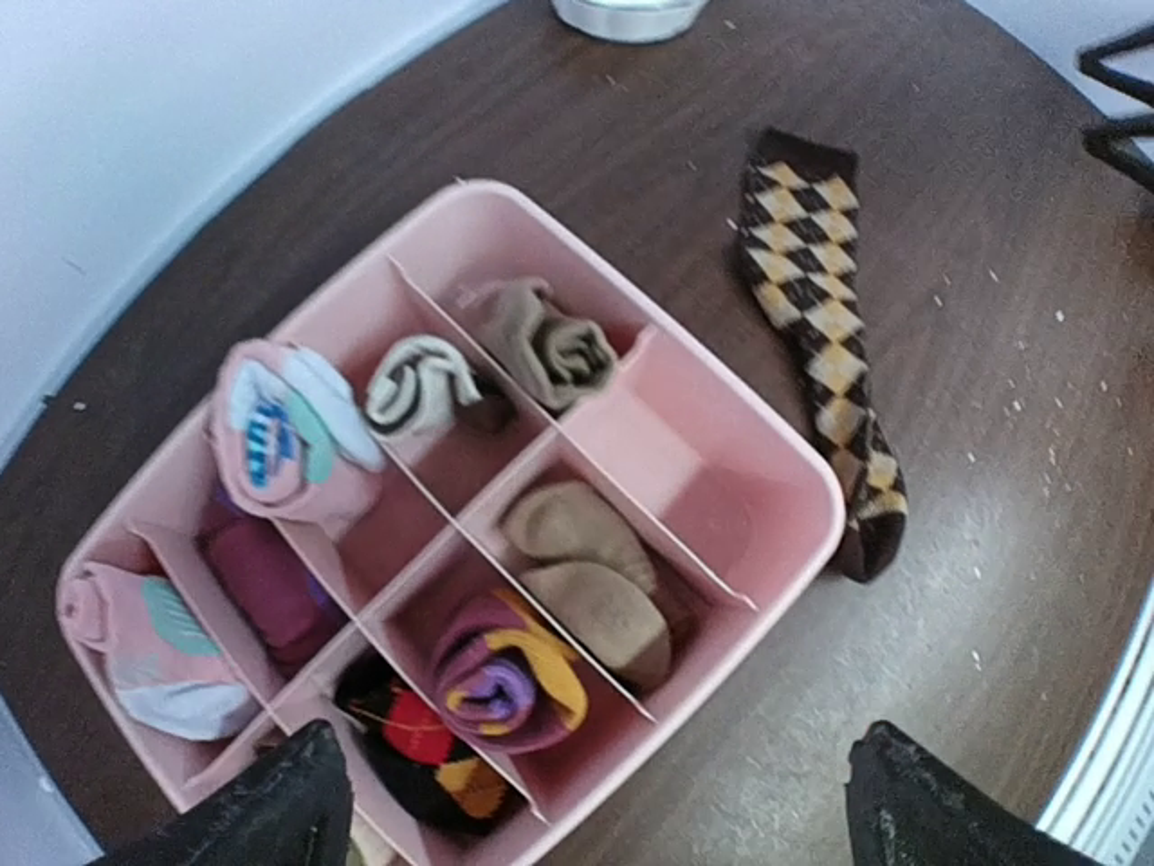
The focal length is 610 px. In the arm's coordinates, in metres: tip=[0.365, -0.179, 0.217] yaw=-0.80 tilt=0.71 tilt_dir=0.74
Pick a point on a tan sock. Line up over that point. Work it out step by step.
Tan sock: at (595, 603)
Where the gripper would land: (589, 679)
Error right in the picture ≈ 0.002 m
Error up in the picture ≈ 0.034 m
Picture right, in the arm's axes = (cos(yaw), sin(yaw)) = (cos(-0.80), sin(-0.80)) = (0.697, -0.717)
Picture up, in the arm's axes = (-sin(yaw), cos(yaw)) = (0.717, 0.697)
Move = error right × picture right + error up × picture up = 0.002 × (0.697, -0.717) + 0.034 × (0.717, 0.697) = (0.026, 0.022) m
New position = tip + move = (0.365, -0.179) + (0.026, 0.022) = (0.391, -0.157) m
Distance to move = √(0.026² + 0.022²) = 0.034 m
Lined up before the move (within 0.02 m)? 0.034 ≥ 0.02, so no
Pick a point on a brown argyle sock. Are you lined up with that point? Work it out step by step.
Brown argyle sock: at (799, 202)
Where the gripper would land: (589, 679)
Error right in the picture ≈ 0.137 m
Error up in the picture ≈ 0.285 m
Picture right, in the arm's axes = (cos(yaw), sin(yaw)) = (cos(-0.80), sin(-0.80)) = (0.697, -0.717)
Picture up, in the arm's axes = (-sin(yaw), cos(yaw)) = (0.717, 0.697)
Move = error right × picture right + error up × picture up = 0.137 × (0.697, -0.717) + 0.285 × (0.717, 0.697) = (0.300, 0.100) m
New position = tip + move = (0.365, -0.179) + (0.300, 0.100) = (0.665, -0.079) m
Distance to move = √(0.300² + 0.100²) = 0.316 m
Lined up (within 0.02 m)? 0.316 ≥ 0.02, so no
